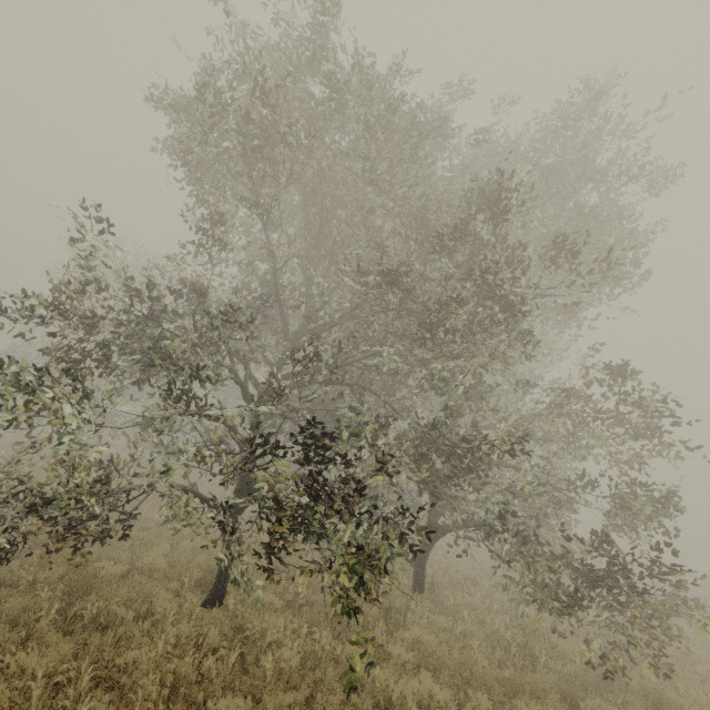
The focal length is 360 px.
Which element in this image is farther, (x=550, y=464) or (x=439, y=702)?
(x=550, y=464)

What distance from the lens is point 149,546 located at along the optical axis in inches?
410

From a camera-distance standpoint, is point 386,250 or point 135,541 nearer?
point 386,250

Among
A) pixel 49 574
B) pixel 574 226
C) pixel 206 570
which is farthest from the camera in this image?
pixel 574 226

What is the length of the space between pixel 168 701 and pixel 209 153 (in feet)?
35.0

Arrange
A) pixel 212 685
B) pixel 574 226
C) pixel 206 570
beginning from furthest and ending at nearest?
pixel 574 226
pixel 206 570
pixel 212 685

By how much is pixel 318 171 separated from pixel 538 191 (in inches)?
271

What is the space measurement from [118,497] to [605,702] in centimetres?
1017

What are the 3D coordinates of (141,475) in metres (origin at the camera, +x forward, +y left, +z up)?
(6.51, 3.91, -2.21)

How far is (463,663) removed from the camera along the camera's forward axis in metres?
7.30

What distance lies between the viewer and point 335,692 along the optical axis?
19.1 ft

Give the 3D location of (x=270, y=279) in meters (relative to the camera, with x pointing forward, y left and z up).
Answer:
(10.56, 2.53, 2.26)

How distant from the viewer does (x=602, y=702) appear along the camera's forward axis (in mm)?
6723

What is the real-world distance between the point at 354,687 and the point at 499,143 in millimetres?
15115

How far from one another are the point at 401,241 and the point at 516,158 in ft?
18.9

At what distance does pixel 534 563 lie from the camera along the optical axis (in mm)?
7832

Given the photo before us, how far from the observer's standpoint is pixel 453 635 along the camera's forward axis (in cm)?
899

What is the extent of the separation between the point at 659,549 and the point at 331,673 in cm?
692

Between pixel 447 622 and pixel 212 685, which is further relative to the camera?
pixel 447 622

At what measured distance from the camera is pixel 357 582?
464 centimetres

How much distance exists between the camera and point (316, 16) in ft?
23.5

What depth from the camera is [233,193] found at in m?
9.16

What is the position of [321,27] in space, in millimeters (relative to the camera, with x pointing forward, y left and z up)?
(7449, 710, 6879)
